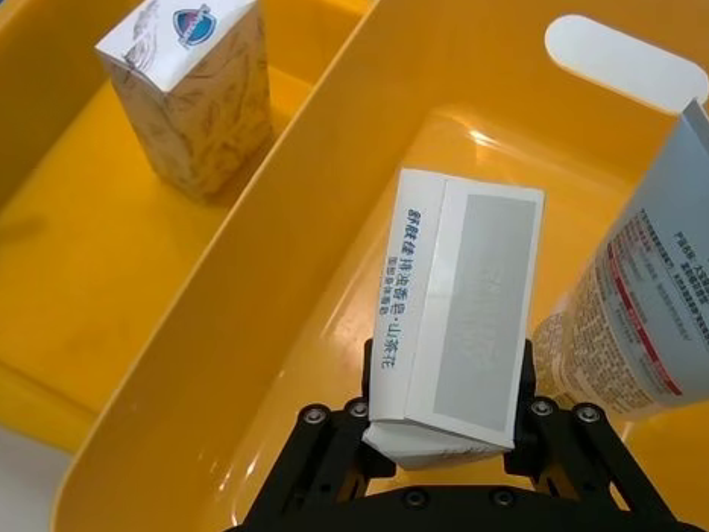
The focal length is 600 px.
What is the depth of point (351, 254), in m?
0.310
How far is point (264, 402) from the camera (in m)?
0.282
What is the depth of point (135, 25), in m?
0.226
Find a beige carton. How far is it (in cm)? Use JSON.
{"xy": [195, 105], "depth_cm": 24.7}
